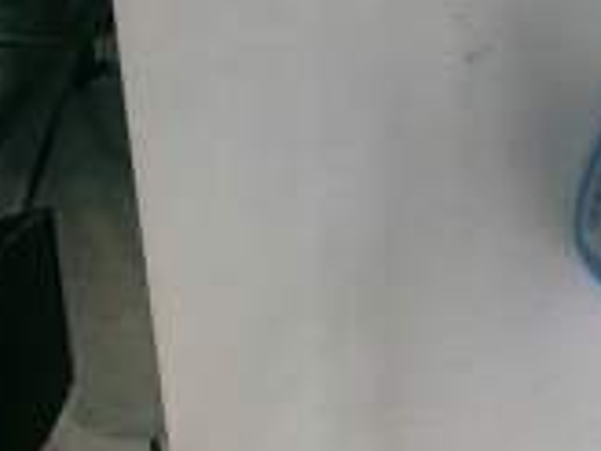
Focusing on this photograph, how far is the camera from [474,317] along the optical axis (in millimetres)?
292

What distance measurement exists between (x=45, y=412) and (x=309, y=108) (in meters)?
0.198

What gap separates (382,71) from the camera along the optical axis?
27.6 centimetres

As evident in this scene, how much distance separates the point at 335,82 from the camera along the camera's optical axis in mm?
277

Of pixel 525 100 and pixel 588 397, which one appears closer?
pixel 525 100

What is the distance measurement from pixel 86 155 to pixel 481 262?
172mm

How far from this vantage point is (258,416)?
0.987 ft

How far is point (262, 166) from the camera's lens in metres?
0.284

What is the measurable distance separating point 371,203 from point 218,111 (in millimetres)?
63

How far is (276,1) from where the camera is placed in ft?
0.895

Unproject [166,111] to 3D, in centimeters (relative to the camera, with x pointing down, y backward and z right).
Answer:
(-4.0, -28.1, -4.7)

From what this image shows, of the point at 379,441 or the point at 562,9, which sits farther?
the point at 379,441

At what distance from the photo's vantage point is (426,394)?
0.298 meters

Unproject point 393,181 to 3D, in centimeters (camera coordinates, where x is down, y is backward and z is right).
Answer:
(-1.6, -28.4, 3.3)

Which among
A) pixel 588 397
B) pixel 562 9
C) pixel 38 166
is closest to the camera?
pixel 562 9

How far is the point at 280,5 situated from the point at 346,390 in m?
0.141

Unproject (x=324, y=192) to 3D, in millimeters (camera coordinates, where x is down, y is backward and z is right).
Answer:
(-12, -285, 9)

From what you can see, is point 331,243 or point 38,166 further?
point 38,166

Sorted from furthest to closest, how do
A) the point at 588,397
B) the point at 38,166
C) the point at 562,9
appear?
the point at 38,166, the point at 588,397, the point at 562,9

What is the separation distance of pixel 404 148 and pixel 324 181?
31mm

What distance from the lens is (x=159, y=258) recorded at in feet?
0.953

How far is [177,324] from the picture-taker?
295 mm
